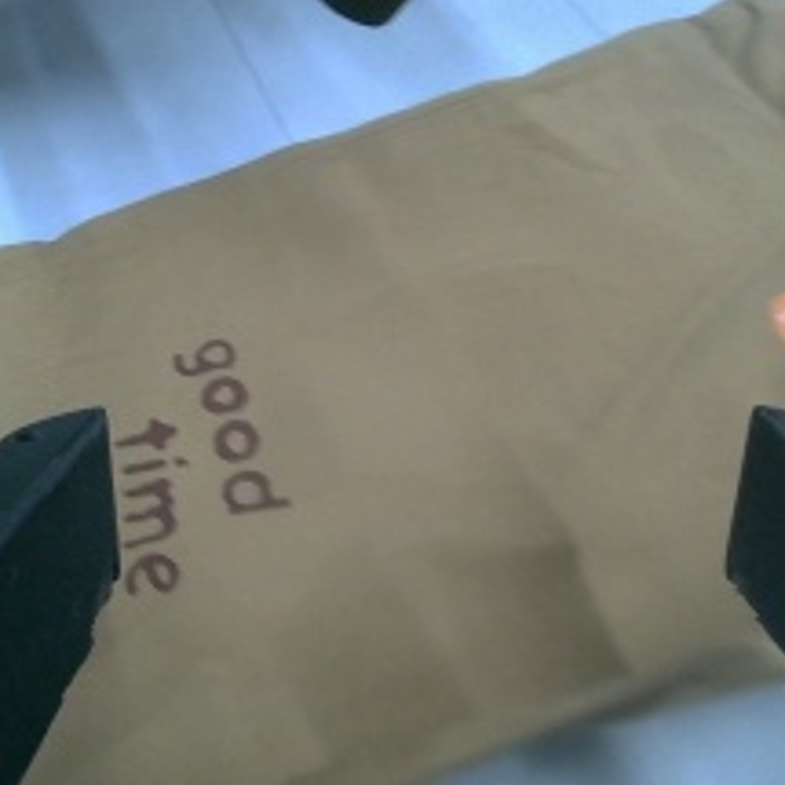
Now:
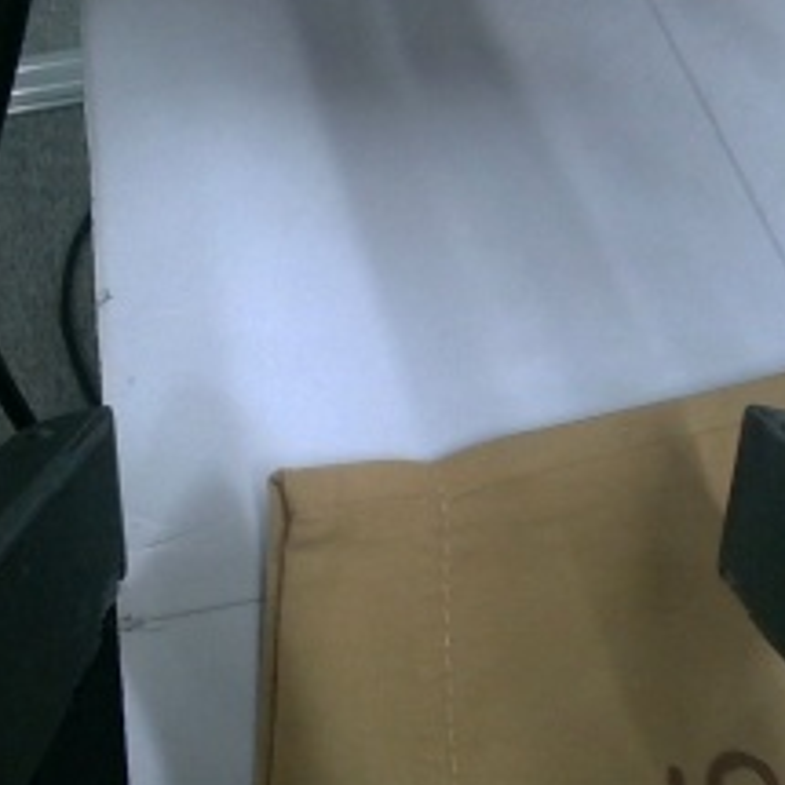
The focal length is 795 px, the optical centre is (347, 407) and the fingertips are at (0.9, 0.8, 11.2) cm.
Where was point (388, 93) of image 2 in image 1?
[29, 85]
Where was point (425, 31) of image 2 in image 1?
[53, 48]
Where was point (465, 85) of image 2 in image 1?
[77, 71]
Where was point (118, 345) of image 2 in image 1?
out of view
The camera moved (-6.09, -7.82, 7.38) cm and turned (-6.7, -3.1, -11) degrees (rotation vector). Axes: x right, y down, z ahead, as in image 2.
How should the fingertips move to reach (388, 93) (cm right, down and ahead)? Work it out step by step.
Same point in image 1: (29, 85)
Lens distortion: small
With the camera's turn undone = (29, 85) rotated by (6.7, 3.1, 11) degrees = (139, -76)
Parallax in x = 139 - 388 = -249 px
Pixels from centre = 139 - 347 = -208 px
Depth = (focal length * move right - pixels from centre * move ahead) / parallax = (795 * (-6.09) - (-208) * 7.38) / (-249) = (-4841.55 - (-1535.04)) / (-249) = -3306.51 / (-249) = 13.3 cm
Right of the camera = (x - centre x) * depth / focal length = (388 - 347) * 13.3 / 795 = 0.7 cm
Down from the camera = (y - centre y) * depth / focal length = (93 - 407) * 13.3 / 795 = -5.3 cm
Offset = (right, down, depth) - fingertips = (0.7, -5.3, 13.3) - (0.9, 0.8, 11.2) = (-0.2, -6.1, 2.1) cm
If I closed now, would that point be between the fingertips? no
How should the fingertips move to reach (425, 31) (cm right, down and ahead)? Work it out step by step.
Same point in image 1: (53, 48)
Lens distortion: small
With the camera's turn undone = (53, 48) rotated by (6.7, 3.1, 11) degrees = (169, -112)
Parallax in x = 169 - 425 = -256 px
Pixels from centre = 169 - 347 = -178 px
Depth = (focal length * move right - pixels from centre * move ahead) / parallax = (795 * (-6.09) - (-178) * 7.38) / (-256) = (-4841.55 - (-1313.64)) / (-256) = -3527.91 / (-256) = 13.8 cm
Right of the camera = (x - centre x) * depth / focal length = (425 - 347) * 13.8 / 795 = 1.4 cm
Down from the camera = (y - centre y) * depth / focal length = (31 - 407) * 13.8 / 795 = -6.5 cm
Offset = (right, down, depth) - fingertips = (1.4, -6.5, 13.8) - (0.9, 0.8, 11.2) = (0.5, -7.3, 2.6) cm
If I closed now, would that point be between the fingertips? no
